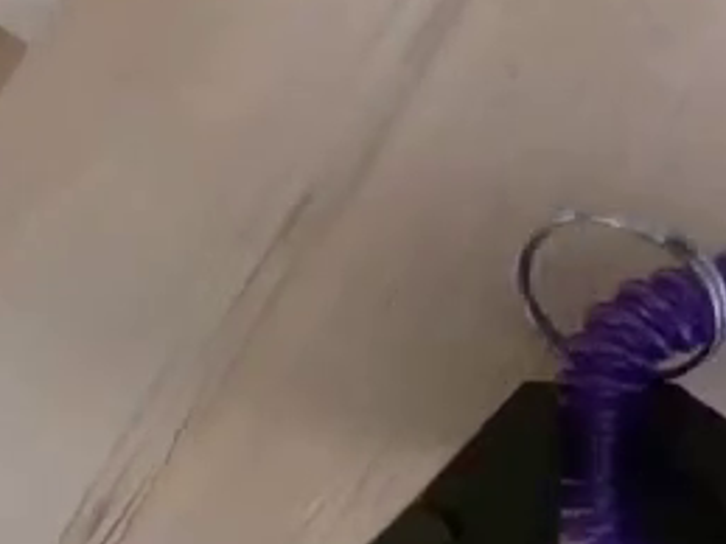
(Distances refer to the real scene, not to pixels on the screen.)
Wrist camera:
Distance from the spot at pixel (259, 43) to the spot at pixel (396, 447)?
Answer: roughly 0.044 m
Distance from the spot at pixel (643, 68) to the spot at pixel (23, 309)?
Answer: roughly 0.069 m
Distance from the spot at pixel (363, 245) to the spot at pixel (542, 164)?
Answer: roughly 0.020 m
What is the depth value of the spot at pixel (542, 164)?
Answer: roughly 0.090 m
Find the depth of the spot at pixel (231, 503).
Answer: roughly 0.098 m
